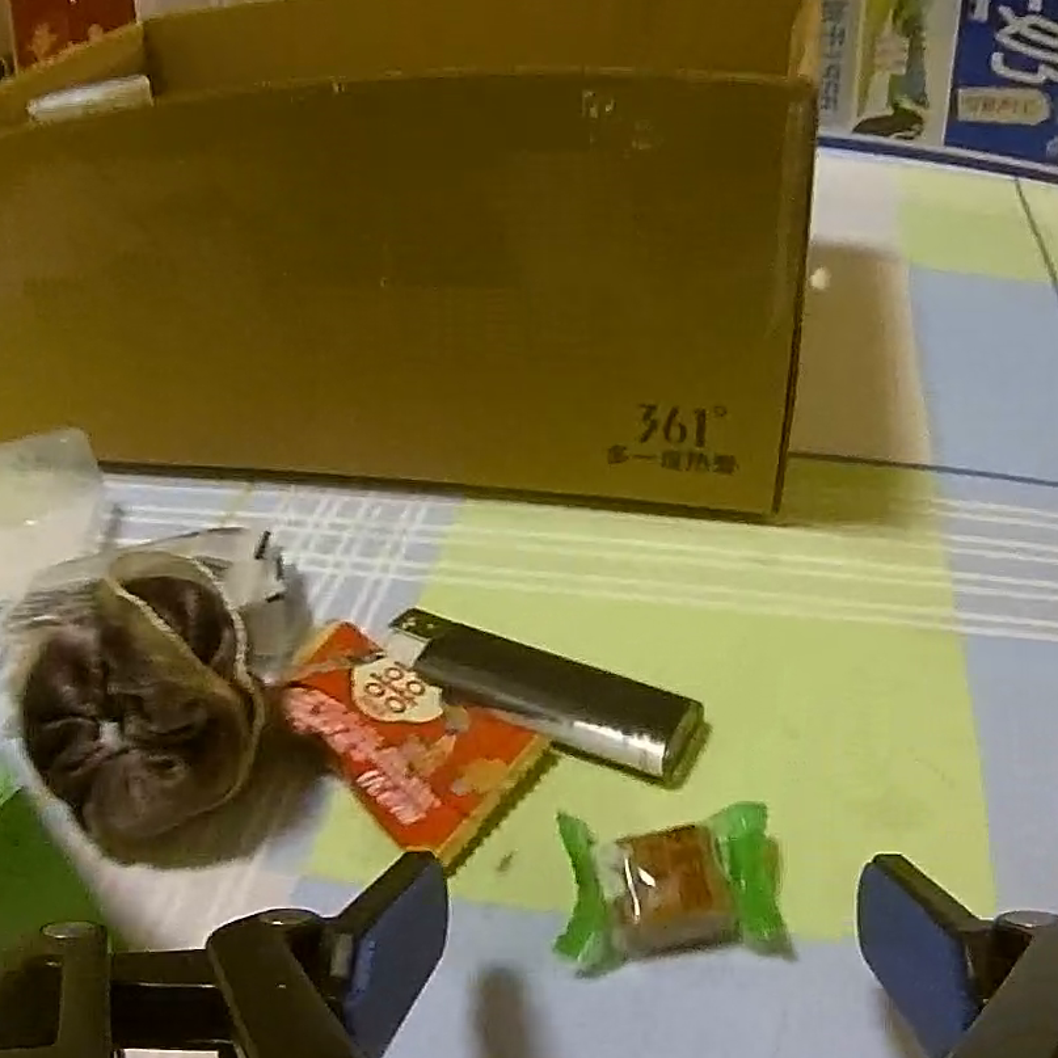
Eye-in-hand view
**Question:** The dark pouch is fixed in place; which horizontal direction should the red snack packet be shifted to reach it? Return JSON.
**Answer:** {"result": "left"}

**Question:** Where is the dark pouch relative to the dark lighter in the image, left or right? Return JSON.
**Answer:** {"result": "left"}

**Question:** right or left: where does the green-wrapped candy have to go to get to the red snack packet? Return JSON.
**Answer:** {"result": "left"}

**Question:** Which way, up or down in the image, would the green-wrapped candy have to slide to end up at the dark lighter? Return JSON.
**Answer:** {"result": "up"}

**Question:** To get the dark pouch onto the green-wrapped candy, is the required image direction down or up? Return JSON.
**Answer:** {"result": "down"}

